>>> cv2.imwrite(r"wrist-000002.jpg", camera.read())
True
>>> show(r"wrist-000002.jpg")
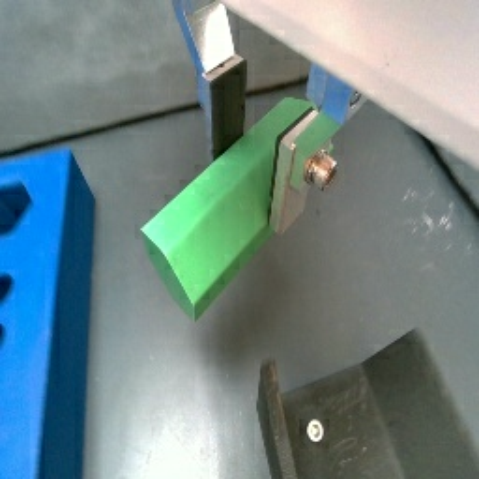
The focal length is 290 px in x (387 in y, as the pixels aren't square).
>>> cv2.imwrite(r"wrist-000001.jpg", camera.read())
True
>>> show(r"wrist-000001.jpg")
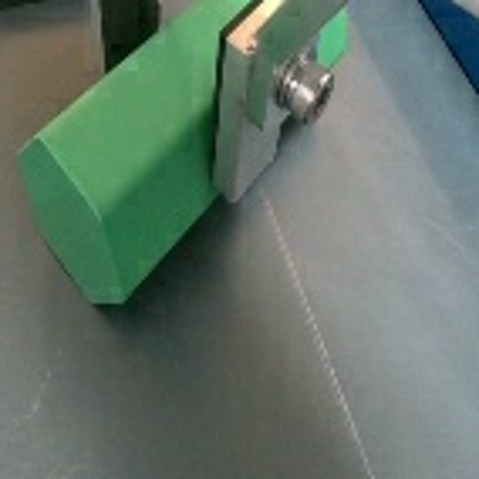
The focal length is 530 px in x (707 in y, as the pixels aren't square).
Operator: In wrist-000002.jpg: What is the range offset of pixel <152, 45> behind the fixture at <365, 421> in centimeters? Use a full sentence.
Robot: The distance from the camera to pixel <152, 45> minus the distance to the fixture at <365, 421> comes out to 12.7 centimeters.
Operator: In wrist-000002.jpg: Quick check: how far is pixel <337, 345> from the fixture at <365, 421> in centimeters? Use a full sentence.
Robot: Going straight from pixel <337, 345> to the fixture at <365, 421> covers 4.2 centimeters.
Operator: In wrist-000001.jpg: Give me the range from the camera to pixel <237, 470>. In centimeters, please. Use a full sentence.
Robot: Looking through the camera, pixel <237, 470> is about 13.0 centimeters away.
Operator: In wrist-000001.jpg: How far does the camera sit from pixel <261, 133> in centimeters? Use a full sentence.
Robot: The z-distance from the camera to pixel <261, 133> is 14.1 centimeters.
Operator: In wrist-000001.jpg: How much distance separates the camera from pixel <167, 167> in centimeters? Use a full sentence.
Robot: Seen from the camera, pixel <167, 167> lies at a depth of 13.3 centimeters.
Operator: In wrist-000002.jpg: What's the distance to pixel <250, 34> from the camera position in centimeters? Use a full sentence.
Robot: The distance from the camera to pixel <250, 34> comes out to 32.7 centimeters.
